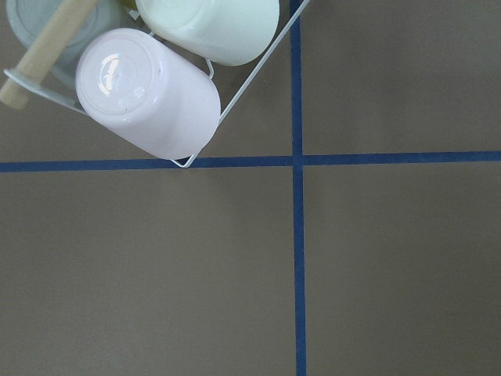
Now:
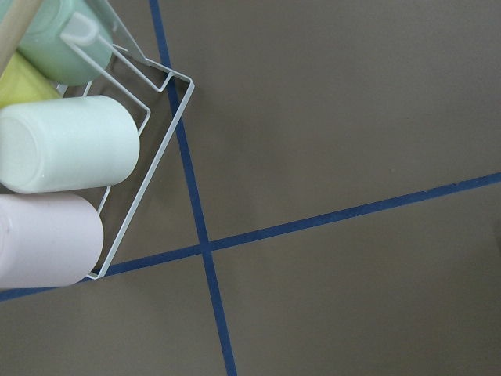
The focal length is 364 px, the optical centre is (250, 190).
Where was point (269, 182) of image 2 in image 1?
[379, 107]
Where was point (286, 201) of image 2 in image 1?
[392, 130]
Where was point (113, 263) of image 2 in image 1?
[199, 156]
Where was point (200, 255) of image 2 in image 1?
[291, 167]
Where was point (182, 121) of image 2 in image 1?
[299, 20]
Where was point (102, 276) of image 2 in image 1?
[187, 167]
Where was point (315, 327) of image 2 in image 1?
[392, 263]
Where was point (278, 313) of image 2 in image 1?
[358, 241]
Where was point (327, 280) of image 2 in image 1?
[416, 219]
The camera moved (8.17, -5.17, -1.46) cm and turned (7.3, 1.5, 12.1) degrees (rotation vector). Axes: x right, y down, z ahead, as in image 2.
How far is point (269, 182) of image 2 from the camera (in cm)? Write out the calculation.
Same point in image 1: (379, 107)
Lens distortion: small
Corrected for the turn = (379, 107) rotated by (-7.3, -1.5, -12.1) degrees = (351, 132)
Shift in x = 351 - 269 = 82 px
Pixels from centre = 351 - 250 = 101 px
Depth = (focal length * move right - pixels from centre * move ahead) / shift = (364 * 8.17 - 101 * (-1.46)) / 82 = (2973.88 - (-147.46)) / 82 = 3121.34 / 82 = 38.1 cm
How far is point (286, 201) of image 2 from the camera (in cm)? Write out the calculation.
Same point in image 1: (392, 130)
Lens distortion: small
Corrected for the turn = (392, 130) rotated by (-7.3, -1.5, -12.1) degrees = (368, 150)
Shift in x = 368 - 286 = 82 px
Pixels from centre = 368 - 250 = 118 px
Depth = (focal length * move right - pixels from centre * move ahead) / shift = (364 * 8.17 - 118 * (-1.46)) / 82 = (2973.88 - (-172.28)) / 82 = 3146.16 / 82 = 38.4 cm
